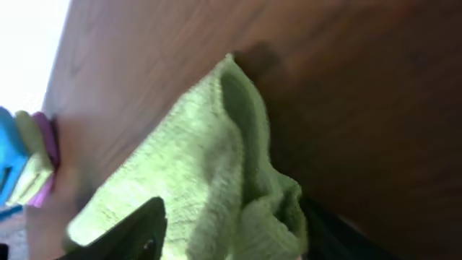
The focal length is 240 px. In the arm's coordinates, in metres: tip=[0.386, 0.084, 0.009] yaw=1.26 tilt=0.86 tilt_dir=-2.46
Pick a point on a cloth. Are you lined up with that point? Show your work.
Cloth: at (198, 165)
Going straight down, the gripper lands at: (228, 215)
Error right in the picture ≈ -0.019 m
Error up in the picture ≈ 0.018 m
Picture right, in the arm's axes = (cos(yaw), sin(yaw)) = (cos(1.26), sin(1.26)) = (0.306, 0.952)
Picture up, in the arm's axes = (-sin(yaw), cos(yaw)) = (-0.952, 0.306)
Move = error right * picture right + error up * picture up = -0.019 * (0.306, 0.952) + 0.018 * (-0.952, 0.306) = (-0.023, -0.013) m
New position = tip + move = (0.386, 0.084) + (-0.023, -0.013) = (0.363, 0.071) m
Length of the move = sqrt((-0.023)^2 + (-0.013)^2) = 0.026 m
Lined up (within 0.02 m)? 0.026 >= 0.02, so no
